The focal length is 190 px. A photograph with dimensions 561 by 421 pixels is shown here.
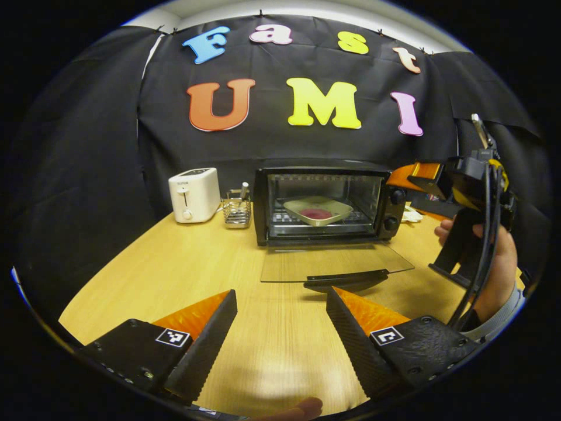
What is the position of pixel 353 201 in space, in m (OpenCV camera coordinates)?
(0.210, -0.031, 0.510)

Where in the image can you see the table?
[284, 362]

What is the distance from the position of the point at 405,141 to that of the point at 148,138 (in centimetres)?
121.3

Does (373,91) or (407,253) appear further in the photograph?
(373,91)

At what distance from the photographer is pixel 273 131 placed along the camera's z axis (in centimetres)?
70.7

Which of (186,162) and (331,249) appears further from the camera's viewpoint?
(186,162)

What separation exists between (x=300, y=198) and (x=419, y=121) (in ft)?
2.73

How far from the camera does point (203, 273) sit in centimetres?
30.7

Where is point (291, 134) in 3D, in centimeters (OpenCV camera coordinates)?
(4.6, -35.6, 71.4)

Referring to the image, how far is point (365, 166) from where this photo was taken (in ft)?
1.21

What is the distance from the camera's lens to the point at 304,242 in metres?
0.40

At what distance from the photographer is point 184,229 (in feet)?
1.57

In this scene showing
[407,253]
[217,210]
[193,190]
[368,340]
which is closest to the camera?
[368,340]

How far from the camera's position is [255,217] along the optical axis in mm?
375

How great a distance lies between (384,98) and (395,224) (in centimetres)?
76.6

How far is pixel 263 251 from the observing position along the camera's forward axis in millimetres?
389

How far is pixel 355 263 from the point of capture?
1.100 feet

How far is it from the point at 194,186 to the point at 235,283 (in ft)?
1.07
